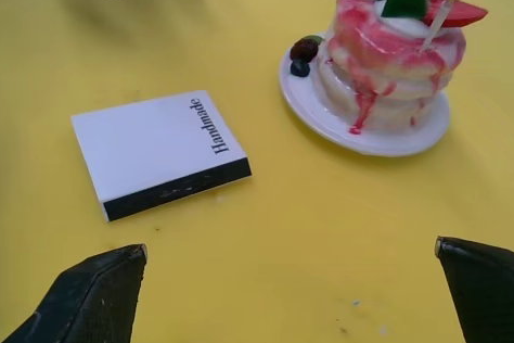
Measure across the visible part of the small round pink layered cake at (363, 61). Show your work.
Actual size ~ 7.8 cm
Opposite edges: (321, 43), (436, 94)
Apparent size = sqrt((436 - 321)**2 + (94 - 43)**2) = 126 px
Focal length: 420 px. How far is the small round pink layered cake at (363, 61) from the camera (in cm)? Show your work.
Depth = focal length * actual size / apparent size = 420 * 7.8 / 126 = 26.0 cm
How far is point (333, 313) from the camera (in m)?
0.215
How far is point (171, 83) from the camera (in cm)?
28.2
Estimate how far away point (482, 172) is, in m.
0.288
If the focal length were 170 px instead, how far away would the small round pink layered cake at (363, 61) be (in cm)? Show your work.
Depth = focal length * actual size / apparent size = 170 * 7.8 / 126 = 10.5 cm
